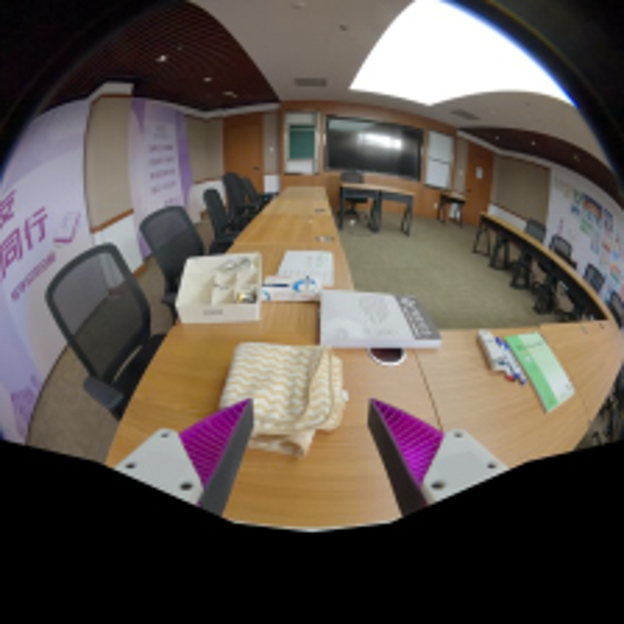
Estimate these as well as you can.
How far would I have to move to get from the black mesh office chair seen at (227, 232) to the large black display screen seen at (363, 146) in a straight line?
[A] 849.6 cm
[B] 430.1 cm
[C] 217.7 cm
B
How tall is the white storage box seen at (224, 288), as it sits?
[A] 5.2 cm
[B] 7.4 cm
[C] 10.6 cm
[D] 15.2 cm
C
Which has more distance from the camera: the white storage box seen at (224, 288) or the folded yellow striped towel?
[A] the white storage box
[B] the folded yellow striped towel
A
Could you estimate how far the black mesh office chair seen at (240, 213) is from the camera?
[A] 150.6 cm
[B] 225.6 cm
B
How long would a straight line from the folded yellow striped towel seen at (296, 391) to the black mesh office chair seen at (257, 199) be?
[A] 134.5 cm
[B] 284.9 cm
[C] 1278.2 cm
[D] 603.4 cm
B
